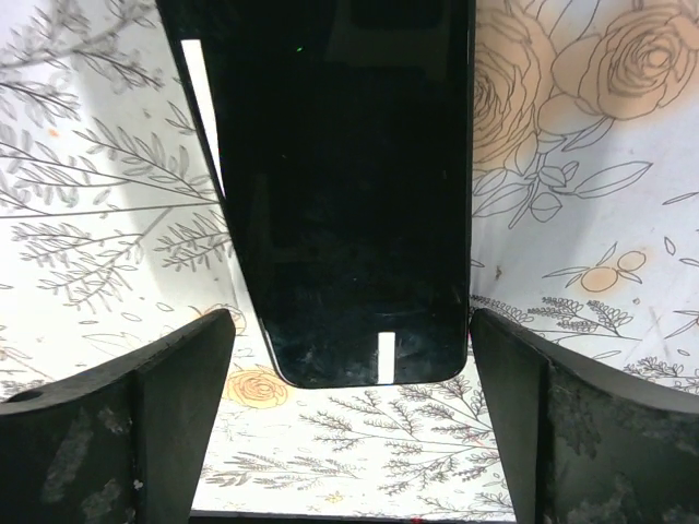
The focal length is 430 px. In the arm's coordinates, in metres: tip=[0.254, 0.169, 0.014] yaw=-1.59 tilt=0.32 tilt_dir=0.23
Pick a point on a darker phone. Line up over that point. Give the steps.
Darker phone: pixel (343, 97)
Going straight down, the gripper lands at: (348, 322)
Offset right in the image ≈ 0.001 m
Offset up in the image ≈ 0.075 m
Image right, in the arm's axes = (cos(yaw), sin(yaw)) = (cos(-1.59), sin(-1.59)) = (-0.019, -1.000)
Image up, in the arm's axes = (-sin(yaw), cos(yaw)) = (1.000, -0.019)
Move = offset right × image right + offset up × image up = 0.001 × (-0.019, -1.000) + 0.075 × (1.000, -0.019) = (0.075, -0.002) m
Target = tip + move = (0.254, 0.169) + (0.075, -0.002) = (0.329, 0.167) m
Distance to move = √(0.075² + (-0.002)²) = 0.075 m
Lined up already (within 0.02 m)? 0.075 ≥ 0.02, so no
